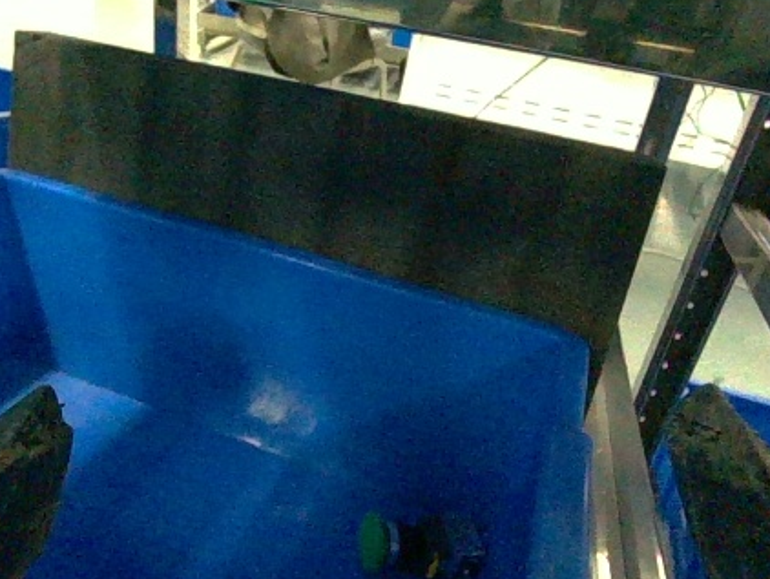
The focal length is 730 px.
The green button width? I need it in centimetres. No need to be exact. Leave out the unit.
4

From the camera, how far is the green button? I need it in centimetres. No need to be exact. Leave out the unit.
47

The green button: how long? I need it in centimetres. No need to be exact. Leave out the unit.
8

